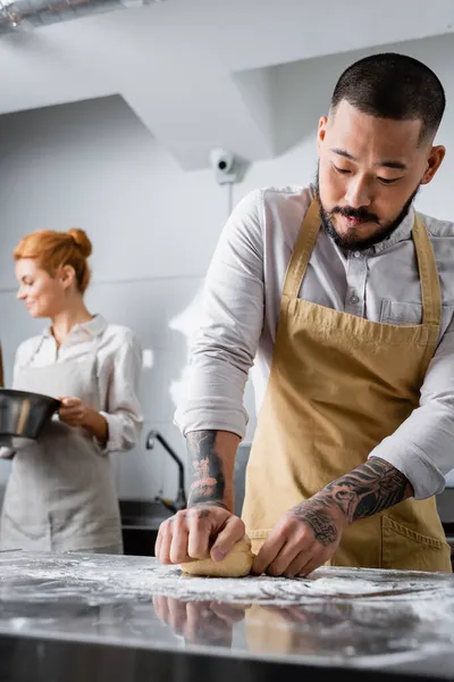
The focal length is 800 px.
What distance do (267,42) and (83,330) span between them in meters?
1.06

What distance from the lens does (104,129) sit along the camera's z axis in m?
3.53

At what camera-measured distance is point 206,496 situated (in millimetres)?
1188

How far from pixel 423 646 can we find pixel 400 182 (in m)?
0.88

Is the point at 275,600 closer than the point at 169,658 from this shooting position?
No

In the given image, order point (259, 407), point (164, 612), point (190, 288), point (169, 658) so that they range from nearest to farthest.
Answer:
1. point (169, 658)
2. point (164, 612)
3. point (259, 407)
4. point (190, 288)

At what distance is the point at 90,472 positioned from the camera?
2369mm

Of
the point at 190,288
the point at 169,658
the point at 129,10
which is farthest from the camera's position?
the point at 190,288

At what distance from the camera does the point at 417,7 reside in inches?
88.2

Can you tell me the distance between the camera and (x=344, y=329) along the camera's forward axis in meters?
1.39

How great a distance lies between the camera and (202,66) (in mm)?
2617

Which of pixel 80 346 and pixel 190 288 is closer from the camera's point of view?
pixel 80 346

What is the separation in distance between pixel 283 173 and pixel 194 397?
6.68 feet

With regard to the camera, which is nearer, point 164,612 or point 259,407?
point 164,612

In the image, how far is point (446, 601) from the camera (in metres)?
0.78

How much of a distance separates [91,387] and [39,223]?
4.58 feet

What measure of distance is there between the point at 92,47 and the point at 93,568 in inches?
76.9

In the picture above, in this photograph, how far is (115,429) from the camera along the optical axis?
7.81ft

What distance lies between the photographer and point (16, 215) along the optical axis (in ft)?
12.1

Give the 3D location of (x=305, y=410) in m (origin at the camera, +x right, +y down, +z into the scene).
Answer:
(0.13, 0.12, 1.37)

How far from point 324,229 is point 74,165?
2358 millimetres

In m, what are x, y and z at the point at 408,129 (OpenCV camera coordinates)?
(0.28, -0.33, 1.25)

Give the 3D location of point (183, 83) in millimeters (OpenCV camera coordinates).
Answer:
(-148, -870, 2715)
